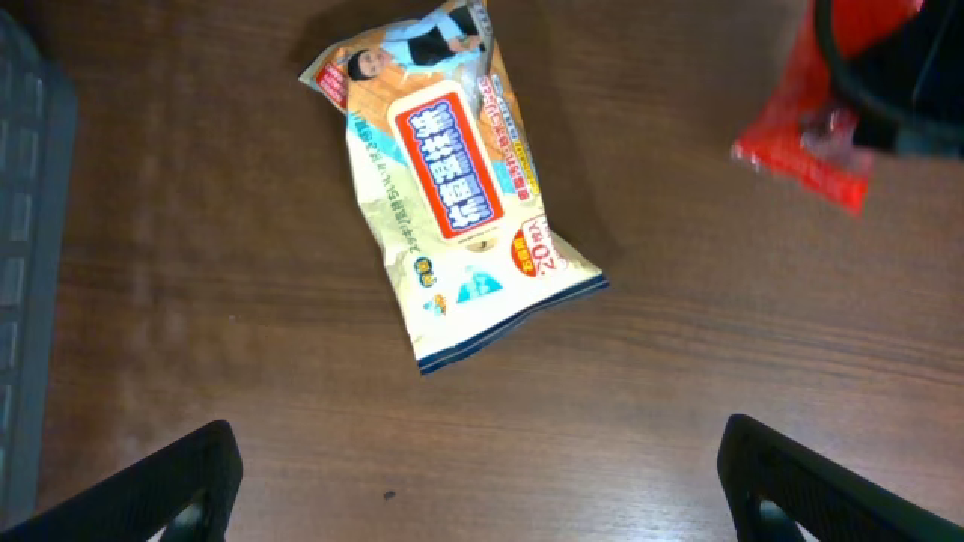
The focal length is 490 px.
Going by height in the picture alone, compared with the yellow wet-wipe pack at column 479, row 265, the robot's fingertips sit lower.
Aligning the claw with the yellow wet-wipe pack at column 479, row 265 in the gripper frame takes 0.2 centimetres to the left and 6.5 centimetres down.
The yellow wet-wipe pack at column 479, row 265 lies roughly 22.8 centimetres from the fingertips.
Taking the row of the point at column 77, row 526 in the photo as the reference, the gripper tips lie above it.
